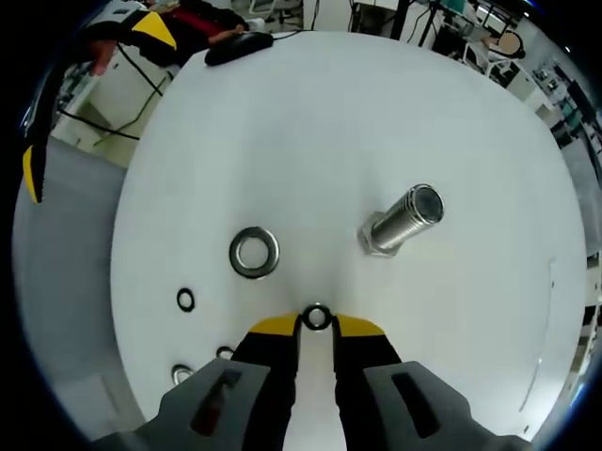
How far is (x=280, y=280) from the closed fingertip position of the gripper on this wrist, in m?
0.036

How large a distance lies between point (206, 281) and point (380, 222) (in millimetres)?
123

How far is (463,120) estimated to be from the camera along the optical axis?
0.170 m

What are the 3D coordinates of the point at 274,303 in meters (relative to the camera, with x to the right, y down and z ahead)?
(-0.022, 0.049, 0.124)

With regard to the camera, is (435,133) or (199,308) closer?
(199,308)

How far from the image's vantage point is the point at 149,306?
0.121 m

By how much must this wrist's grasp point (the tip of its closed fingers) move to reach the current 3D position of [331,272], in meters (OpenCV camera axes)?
(0.011, -0.033, 0.003)

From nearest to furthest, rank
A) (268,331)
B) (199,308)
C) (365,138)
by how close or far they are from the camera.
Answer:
(268,331) → (199,308) → (365,138)

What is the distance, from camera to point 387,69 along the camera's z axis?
189 mm

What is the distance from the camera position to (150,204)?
0.144m

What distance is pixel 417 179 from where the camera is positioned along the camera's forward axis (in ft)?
0.477

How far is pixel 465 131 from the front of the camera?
0.539ft

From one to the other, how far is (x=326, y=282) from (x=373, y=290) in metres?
0.033

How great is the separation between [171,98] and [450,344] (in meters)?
0.421

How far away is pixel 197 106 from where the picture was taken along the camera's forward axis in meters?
0.174

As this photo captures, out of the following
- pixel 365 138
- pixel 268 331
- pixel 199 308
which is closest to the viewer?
pixel 268 331

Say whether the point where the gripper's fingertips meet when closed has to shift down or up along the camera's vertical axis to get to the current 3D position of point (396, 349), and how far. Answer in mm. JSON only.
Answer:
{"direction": "down", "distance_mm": 24}

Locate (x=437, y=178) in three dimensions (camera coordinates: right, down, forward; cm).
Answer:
(11.5, -4.6, 14.6)

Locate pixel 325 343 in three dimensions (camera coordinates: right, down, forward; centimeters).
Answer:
(1.2, 7.5, 11.6)

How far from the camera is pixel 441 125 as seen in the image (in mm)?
164

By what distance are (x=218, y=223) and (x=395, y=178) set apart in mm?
141

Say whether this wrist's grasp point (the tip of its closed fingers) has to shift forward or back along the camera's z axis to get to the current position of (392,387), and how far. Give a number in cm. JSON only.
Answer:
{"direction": "back", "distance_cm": 7.9}

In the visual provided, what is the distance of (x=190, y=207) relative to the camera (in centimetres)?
14.1

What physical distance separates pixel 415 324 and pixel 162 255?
20.4cm

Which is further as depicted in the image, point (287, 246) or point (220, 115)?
point (220, 115)

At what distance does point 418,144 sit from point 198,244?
0.683ft

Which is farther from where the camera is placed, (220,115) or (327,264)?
(220,115)
